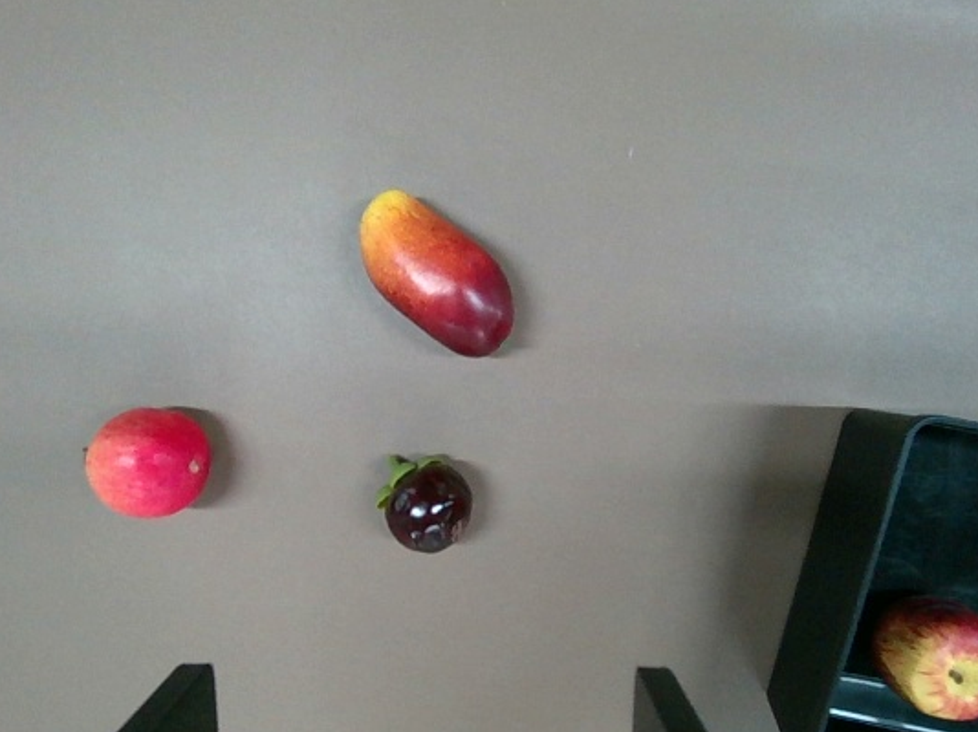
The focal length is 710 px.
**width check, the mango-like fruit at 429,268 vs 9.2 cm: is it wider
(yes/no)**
No.

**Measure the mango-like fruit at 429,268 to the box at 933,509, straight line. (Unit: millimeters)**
374

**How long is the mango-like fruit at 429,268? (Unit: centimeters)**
11.6

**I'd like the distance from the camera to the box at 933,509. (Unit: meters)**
0.478

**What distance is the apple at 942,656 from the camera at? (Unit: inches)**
16.9

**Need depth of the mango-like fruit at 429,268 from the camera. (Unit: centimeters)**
43.1

